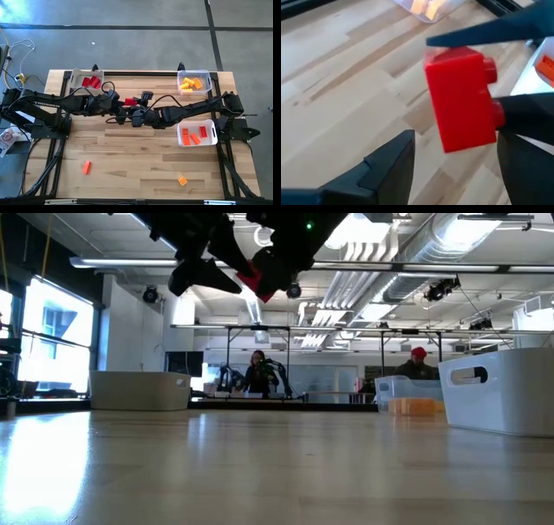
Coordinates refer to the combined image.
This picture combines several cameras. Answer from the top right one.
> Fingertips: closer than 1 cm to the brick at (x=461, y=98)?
No.
